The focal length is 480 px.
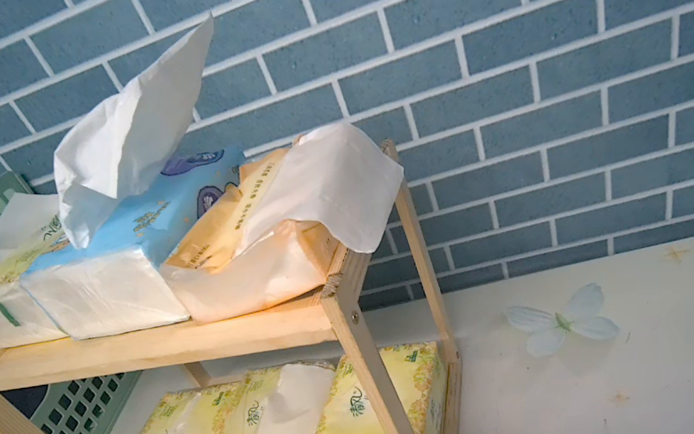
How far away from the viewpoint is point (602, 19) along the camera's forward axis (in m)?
0.45

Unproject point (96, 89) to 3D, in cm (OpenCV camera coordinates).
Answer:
(-25.7, -11.7, 56.0)

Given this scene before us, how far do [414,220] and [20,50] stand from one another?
0.44 metres

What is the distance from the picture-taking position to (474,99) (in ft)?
1.63

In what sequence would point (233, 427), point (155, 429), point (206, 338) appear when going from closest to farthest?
point (206, 338) < point (233, 427) < point (155, 429)

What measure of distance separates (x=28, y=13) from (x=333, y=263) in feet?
1.48

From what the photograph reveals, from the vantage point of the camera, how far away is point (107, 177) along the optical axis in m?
0.29

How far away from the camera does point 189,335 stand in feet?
0.93

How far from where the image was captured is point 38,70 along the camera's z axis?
0.56 metres

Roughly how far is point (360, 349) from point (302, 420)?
0.612 feet

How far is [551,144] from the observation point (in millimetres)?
506

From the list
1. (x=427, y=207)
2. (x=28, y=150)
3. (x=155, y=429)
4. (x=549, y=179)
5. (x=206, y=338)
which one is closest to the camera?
(x=206, y=338)

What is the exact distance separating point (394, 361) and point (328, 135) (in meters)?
0.19

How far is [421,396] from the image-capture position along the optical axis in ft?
1.20

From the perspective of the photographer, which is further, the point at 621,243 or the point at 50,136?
the point at 50,136

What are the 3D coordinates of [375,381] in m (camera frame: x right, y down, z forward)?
(0.017, 0.087, 0.259)

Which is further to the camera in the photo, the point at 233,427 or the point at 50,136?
the point at 50,136

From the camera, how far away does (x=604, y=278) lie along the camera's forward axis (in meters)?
0.50

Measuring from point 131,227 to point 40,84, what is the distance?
35.4 cm

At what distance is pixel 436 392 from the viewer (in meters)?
0.39

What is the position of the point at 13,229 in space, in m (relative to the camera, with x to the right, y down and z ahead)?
(-0.243, 0.013, 0.384)

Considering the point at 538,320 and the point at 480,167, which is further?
the point at 480,167

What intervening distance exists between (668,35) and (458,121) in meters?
0.20
